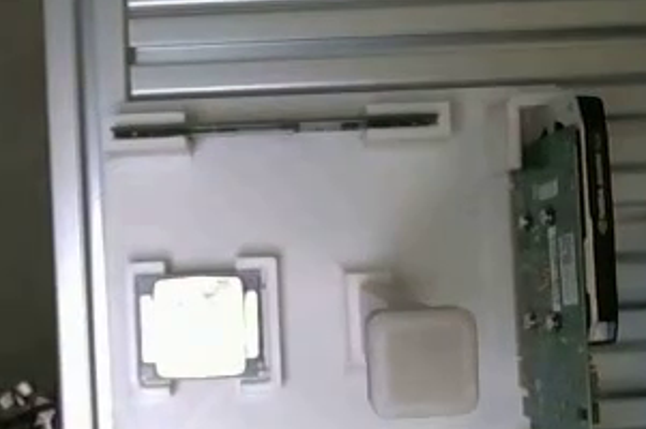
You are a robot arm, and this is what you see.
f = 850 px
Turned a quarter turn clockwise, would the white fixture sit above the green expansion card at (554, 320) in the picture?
yes
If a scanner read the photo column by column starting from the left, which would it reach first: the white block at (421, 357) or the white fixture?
the white fixture
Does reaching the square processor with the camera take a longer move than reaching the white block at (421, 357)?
yes
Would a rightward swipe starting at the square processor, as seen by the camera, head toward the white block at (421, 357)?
yes
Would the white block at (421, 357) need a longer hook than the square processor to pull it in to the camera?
no
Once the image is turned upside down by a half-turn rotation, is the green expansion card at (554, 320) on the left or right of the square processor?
left
